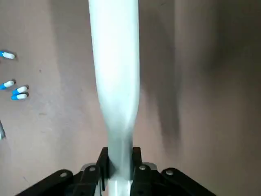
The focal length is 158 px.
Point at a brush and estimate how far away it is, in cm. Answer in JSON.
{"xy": [115, 74], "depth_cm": 10.5}
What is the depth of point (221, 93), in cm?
23.5
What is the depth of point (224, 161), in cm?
26.6
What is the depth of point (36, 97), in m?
0.233
